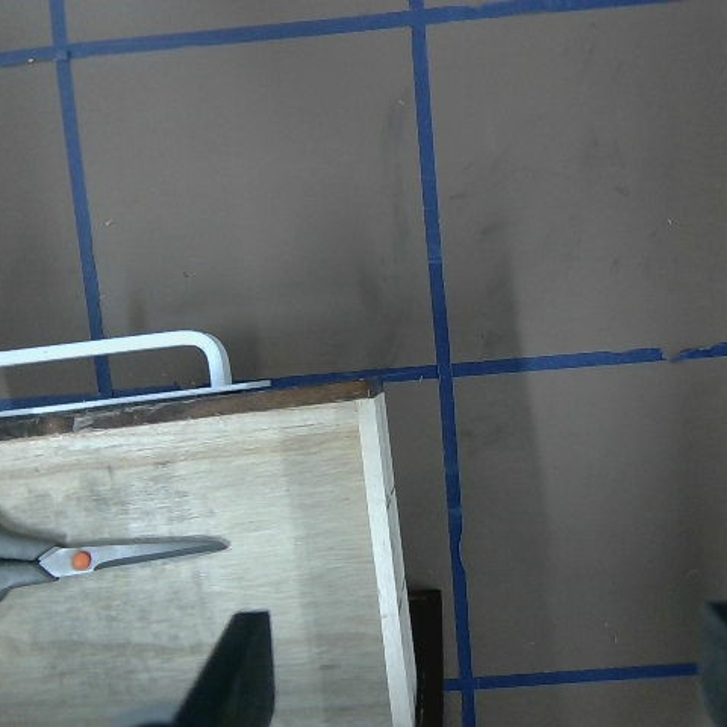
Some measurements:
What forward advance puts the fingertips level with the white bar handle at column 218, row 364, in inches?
Roughly 8.1 in
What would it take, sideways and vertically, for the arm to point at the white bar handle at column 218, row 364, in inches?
Left 4.8 in, up 1.5 in
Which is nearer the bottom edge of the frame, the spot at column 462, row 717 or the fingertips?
The spot at column 462, row 717
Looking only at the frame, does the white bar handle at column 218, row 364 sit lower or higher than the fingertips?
Higher
